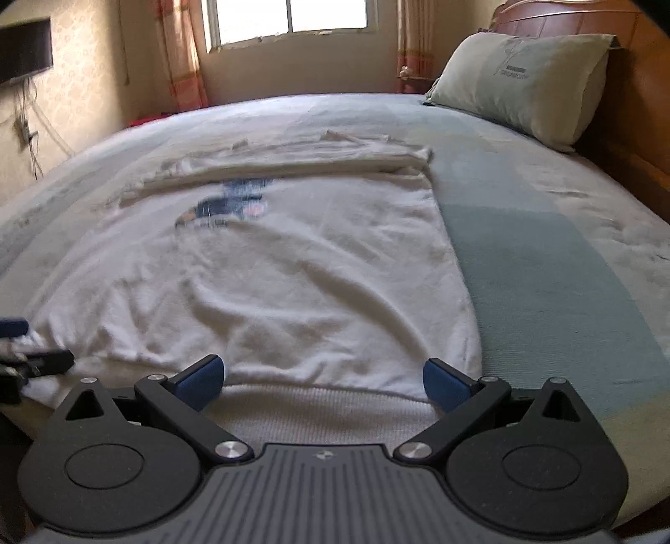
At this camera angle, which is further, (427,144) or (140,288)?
(427,144)

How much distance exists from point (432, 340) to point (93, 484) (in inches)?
6.61

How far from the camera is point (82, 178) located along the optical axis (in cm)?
59.9

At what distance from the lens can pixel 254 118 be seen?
0.805 metres

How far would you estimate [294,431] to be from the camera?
0.443ft

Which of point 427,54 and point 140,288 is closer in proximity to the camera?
point 140,288

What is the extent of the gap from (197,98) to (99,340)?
9.093 ft

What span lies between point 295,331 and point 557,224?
11.73 inches

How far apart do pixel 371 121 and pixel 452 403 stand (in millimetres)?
684

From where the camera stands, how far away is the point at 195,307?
202 mm

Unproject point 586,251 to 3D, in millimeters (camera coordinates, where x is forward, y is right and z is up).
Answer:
(227, 257, 36)

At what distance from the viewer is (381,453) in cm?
5.8

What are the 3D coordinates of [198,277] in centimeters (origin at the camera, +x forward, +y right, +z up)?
(22.9, -9.9, 0.8)

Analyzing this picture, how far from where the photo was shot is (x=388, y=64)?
199.6 cm

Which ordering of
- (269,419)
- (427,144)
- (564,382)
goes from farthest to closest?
(427,144)
(269,419)
(564,382)

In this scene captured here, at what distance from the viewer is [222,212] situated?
1.021 ft

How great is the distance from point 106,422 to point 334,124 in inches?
27.63

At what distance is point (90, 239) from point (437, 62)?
2.612 m

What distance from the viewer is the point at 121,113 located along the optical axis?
1.943 m

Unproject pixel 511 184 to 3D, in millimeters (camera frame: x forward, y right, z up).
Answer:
(348, 249, 138)

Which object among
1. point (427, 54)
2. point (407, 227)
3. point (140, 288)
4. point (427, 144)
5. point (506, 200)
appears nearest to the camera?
point (140, 288)

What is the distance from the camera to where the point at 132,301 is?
0.211 meters

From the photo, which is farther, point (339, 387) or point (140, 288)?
point (140, 288)
